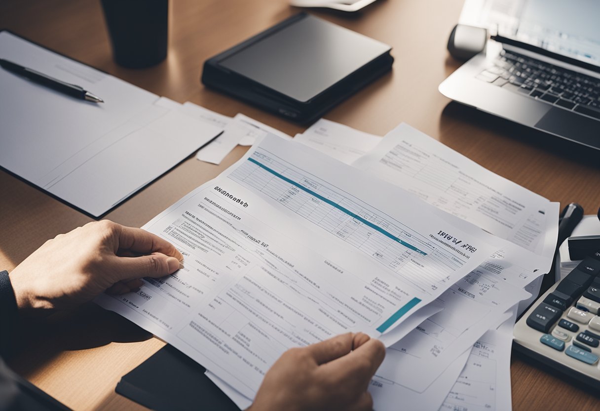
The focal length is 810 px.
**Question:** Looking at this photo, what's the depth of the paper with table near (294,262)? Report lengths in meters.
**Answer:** 0.69

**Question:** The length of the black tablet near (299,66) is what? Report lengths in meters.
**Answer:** 0.22

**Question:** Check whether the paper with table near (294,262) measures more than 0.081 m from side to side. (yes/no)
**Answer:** yes

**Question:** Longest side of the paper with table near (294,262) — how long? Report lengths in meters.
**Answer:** 0.34

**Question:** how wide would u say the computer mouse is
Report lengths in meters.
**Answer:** 0.05

